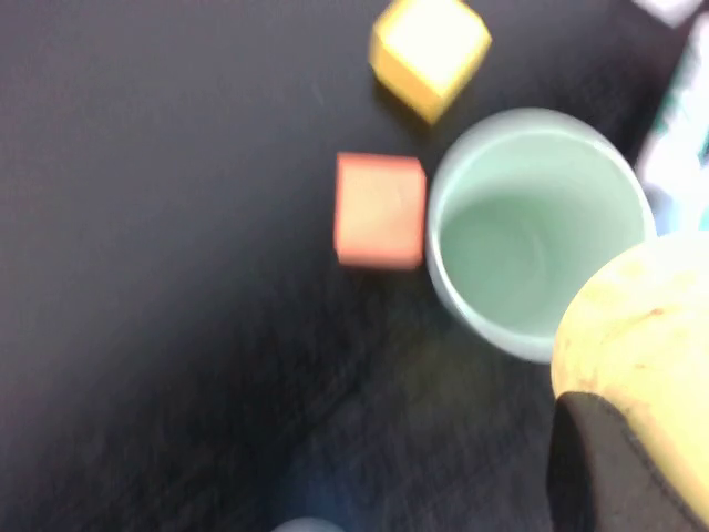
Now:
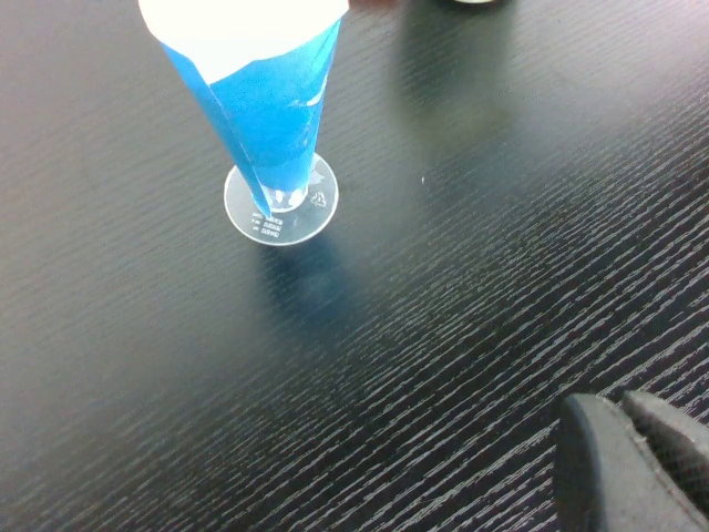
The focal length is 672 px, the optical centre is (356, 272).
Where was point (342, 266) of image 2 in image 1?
out of view
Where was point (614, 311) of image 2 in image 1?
out of view
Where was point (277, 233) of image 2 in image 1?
out of view
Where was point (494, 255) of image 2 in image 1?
out of view
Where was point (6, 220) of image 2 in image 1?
out of view
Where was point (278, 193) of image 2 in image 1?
out of view
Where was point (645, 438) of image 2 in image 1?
on the gripper
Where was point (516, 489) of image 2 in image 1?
out of view
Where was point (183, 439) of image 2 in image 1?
out of view
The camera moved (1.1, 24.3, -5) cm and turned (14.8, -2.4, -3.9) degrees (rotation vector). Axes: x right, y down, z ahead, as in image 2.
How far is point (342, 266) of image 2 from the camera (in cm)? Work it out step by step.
Same point in image 1: out of view, so can't triangulate
Depth ≈ 30.0 cm
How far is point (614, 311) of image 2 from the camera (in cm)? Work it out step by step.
Same point in image 1: out of view, so can't triangulate
Depth ≈ 29.2 cm
